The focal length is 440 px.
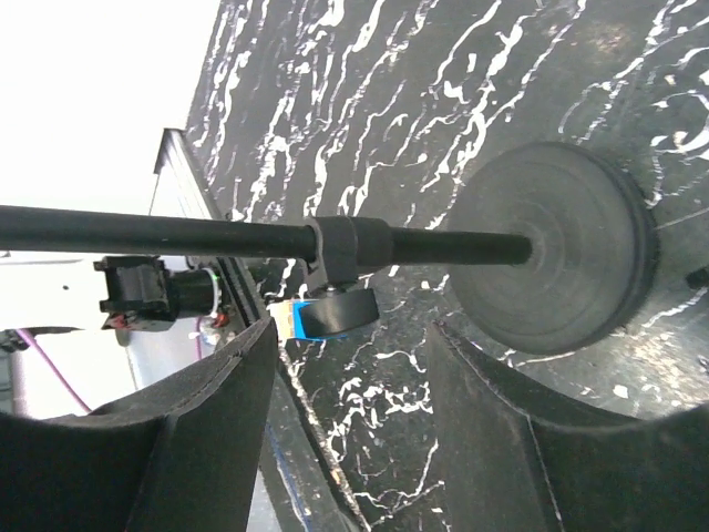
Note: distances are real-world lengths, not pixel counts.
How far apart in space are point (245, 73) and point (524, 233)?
406mm

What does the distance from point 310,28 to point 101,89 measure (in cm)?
38.2

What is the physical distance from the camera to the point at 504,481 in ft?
0.231

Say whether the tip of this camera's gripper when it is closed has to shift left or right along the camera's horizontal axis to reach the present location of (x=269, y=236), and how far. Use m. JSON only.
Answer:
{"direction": "left", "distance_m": 0.027}

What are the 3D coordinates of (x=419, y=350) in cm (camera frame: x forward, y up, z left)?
(32.0, -5.9, -4.7)

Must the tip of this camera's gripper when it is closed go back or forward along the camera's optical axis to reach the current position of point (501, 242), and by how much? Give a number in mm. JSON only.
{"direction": "forward", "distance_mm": 64}

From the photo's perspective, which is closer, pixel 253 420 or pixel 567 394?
pixel 253 420

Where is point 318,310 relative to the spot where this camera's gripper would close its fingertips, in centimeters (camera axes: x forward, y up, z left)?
(0.7, 0.5, 1.2)

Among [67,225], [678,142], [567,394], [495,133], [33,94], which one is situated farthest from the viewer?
[33,94]

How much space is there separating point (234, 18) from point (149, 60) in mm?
172

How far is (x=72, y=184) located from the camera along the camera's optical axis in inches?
27.73

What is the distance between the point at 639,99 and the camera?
0.677ft

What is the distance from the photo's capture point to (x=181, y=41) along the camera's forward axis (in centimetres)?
60.8

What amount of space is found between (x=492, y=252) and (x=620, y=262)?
0.061m

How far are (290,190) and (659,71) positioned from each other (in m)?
0.319

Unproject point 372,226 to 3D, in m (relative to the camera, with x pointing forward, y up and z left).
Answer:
(0.161, 0.016, -0.007)

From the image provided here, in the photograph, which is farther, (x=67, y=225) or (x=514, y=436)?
(x=67, y=225)

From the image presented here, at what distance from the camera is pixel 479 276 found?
0.258m

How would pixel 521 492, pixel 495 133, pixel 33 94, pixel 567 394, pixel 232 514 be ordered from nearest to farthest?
pixel 521 492
pixel 232 514
pixel 567 394
pixel 495 133
pixel 33 94

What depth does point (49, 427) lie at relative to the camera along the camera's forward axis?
41 millimetres

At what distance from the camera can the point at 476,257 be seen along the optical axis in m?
0.204

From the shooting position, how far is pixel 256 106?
488 millimetres

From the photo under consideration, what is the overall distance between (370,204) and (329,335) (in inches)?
8.36

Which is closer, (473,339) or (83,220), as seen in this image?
(83,220)

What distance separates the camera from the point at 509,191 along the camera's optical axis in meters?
0.241

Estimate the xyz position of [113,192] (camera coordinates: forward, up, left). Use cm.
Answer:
(75.1, 13.6, 42.1)

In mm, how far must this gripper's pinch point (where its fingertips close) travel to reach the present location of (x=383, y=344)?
205
